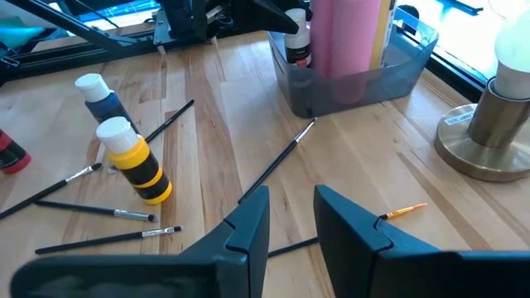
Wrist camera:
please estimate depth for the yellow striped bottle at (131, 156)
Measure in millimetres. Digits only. 238
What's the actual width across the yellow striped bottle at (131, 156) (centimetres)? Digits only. 3.3
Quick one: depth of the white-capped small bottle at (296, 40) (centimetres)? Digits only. 33.1
